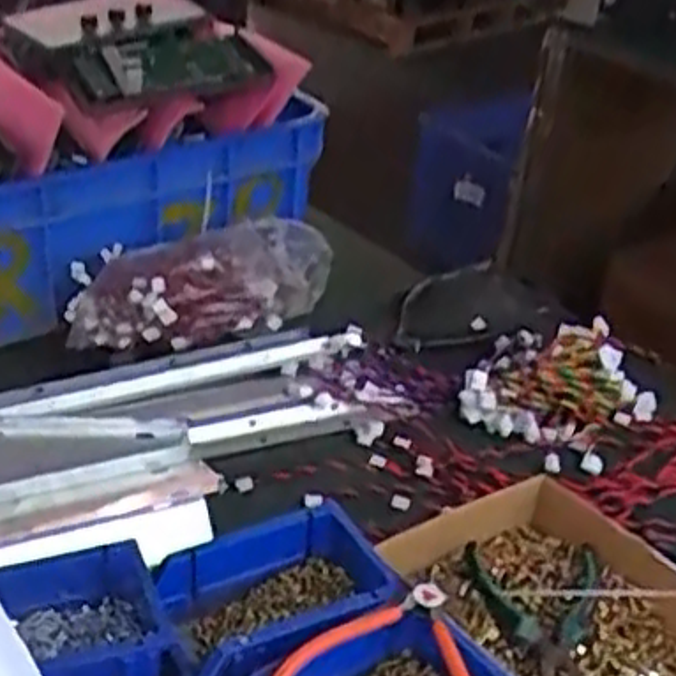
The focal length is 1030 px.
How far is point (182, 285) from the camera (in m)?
1.09
